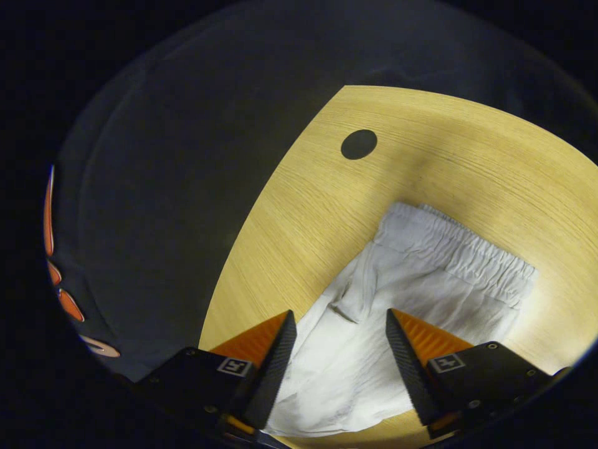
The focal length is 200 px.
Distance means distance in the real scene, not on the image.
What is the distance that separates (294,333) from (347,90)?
0.456 m

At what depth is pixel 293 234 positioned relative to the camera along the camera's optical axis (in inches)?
11.38

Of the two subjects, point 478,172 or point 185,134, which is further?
point 185,134

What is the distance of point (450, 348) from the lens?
6.0 centimetres

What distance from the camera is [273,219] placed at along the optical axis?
1.084 feet

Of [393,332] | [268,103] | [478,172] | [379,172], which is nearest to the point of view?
[393,332]

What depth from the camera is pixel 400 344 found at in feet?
0.279

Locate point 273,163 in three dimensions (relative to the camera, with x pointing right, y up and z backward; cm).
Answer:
(-5.1, 13.0, -36.3)

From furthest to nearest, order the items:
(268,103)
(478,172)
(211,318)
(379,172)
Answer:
(211,318), (268,103), (379,172), (478,172)

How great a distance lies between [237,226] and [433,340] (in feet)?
1.249

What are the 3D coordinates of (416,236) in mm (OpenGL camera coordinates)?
(107, -12, -159)

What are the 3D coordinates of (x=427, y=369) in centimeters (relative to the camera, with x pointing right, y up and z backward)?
(5.1, -7.2, -5.0)

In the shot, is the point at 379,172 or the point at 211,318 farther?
the point at 211,318

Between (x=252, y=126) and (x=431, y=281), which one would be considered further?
(x=252, y=126)

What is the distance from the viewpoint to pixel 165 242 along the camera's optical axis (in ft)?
1.028

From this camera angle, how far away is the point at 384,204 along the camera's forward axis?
0.204m

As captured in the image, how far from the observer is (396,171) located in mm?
203

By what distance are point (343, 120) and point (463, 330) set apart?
36.3 centimetres

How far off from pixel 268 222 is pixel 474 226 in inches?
11.71

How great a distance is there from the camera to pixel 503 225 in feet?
0.358

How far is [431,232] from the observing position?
151 mm

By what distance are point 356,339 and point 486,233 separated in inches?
7.17

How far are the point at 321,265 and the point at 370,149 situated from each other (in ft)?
0.604
